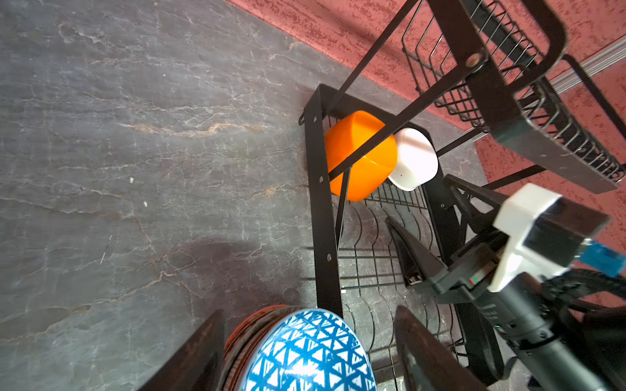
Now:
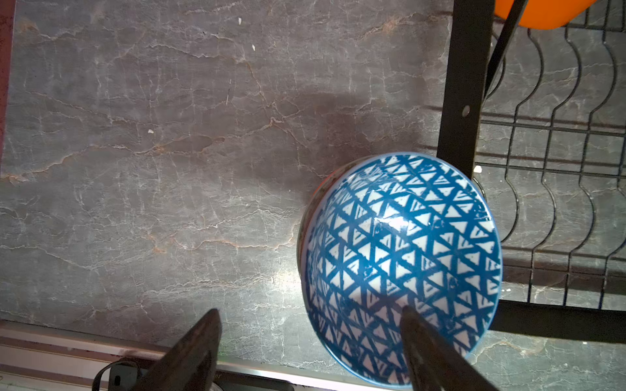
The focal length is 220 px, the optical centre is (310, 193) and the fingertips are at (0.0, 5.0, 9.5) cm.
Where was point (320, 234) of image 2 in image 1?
out of view
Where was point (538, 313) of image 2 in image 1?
out of view
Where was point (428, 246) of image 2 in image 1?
[326, 380]
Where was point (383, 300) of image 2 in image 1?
out of view
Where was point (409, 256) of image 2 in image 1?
out of view
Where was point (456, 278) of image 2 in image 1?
out of view
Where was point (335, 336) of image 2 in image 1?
out of view
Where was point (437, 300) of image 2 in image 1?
out of view
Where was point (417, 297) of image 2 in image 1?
out of view
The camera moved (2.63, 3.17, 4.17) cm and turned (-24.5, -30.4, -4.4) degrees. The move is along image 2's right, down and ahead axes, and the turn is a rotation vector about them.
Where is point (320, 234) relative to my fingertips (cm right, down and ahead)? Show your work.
Match in image 1: out of view, so can't triangulate
Depth ~ 14.1 cm
Right of the camera = (x - centre x) * depth / focal length = (320 - 310) * 14.1 / 220 = 0.6 cm
Down from the camera = (y - centre y) * depth / focal length = (234 - 193) * 14.1 / 220 = 2.6 cm
From the fingertips = (right, down, depth) - fingertips = (0.6, 2.6, 14.1) - (0.0, 5.0, 9.5) = (0.6, -2.4, 4.6) cm
Is that point where the fingertips would close? no
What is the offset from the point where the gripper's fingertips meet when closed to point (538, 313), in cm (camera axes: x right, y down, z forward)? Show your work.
Match in image 1: out of view, so can't triangulate
Depth ~ 20.2 cm
Right of the camera ~ 21.0 cm
Down from the camera ~ 10.3 cm
From the fingertips = (right, down, depth) - fingertips = (21.0, 10.3, 20.2) - (0.0, 5.0, 9.5) = (21.0, 5.3, 10.7) cm
Is that point where the fingertips would close? no
